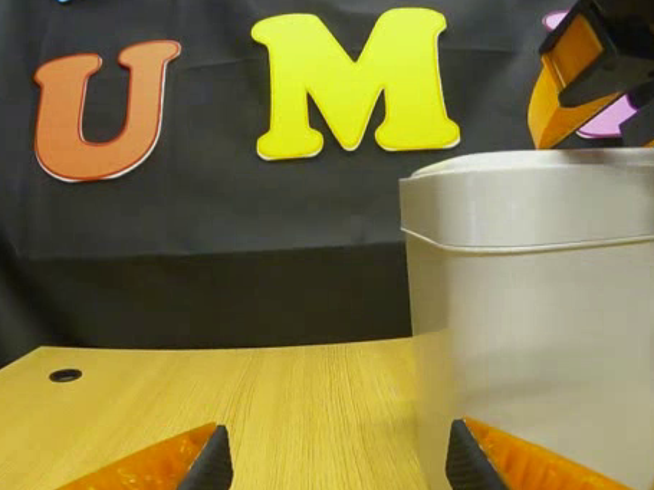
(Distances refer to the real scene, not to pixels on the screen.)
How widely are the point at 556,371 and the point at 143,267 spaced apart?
0.631 m

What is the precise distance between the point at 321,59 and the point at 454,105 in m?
0.239

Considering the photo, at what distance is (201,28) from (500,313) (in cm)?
77.1

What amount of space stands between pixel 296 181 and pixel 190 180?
17.1 centimetres

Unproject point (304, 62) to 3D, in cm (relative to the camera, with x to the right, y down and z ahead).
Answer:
(-4.0, -34.4, 70.9)

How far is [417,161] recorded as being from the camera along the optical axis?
697 millimetres

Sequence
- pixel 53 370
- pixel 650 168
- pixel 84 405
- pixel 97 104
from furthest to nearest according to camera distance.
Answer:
pixel 97 104, pixel 53 370, pixel 84 405, pixel 650 168

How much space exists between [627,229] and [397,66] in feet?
2.028

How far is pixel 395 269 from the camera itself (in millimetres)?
681

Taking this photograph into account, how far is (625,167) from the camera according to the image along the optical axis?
0.592 ft

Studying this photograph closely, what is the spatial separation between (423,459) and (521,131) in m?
0.611

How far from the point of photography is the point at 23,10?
68.4 cm

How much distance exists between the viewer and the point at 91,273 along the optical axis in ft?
2.236

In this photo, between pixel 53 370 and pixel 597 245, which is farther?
pixel 53 370

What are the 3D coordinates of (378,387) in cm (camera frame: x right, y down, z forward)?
(6.0, 19.0, 51.4)

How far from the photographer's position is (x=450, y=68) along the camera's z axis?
70.9 cm

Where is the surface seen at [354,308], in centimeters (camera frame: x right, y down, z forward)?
(4.1, 10.8, 68.5)

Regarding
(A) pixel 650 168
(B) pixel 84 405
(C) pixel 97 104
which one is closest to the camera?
(A) pixel 650 168

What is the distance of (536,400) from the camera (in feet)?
0.681

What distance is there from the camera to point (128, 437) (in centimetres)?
39.8

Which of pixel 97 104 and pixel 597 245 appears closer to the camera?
pixel 597 245

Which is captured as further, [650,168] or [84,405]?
[84,405]

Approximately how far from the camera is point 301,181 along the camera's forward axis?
27.42 inches
